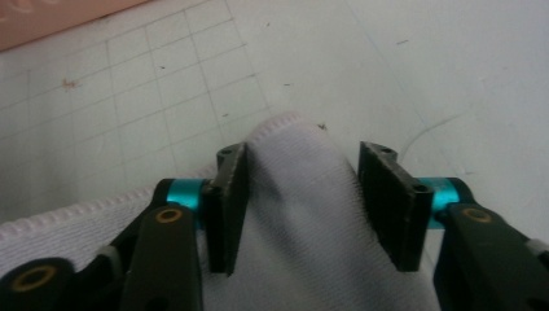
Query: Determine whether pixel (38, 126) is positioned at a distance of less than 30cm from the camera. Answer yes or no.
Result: yes
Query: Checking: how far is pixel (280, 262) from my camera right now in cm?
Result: The depth is 9.1cm.
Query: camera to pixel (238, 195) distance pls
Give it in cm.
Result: It's 8.3cm away.
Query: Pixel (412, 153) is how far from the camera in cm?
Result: It's roughly 11.1cm from the lens.
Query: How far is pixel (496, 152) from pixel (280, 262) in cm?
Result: ~9.2cm
